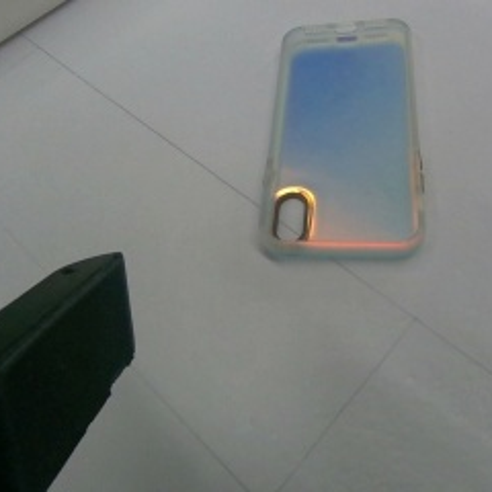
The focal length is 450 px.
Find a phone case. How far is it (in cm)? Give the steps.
Position in the image: (343, 179)
Opposite edges: (271, 139), (417, 139)
Size in pixels = 417 - 271 = 146 px
Real size: about 7.6 cm
Distance = focal length * real size / size in pixels = 450 * 7.6 / 146 = 23.4 cm
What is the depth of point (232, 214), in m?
0.221
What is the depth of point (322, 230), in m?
0.211
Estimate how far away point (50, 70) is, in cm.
28.8
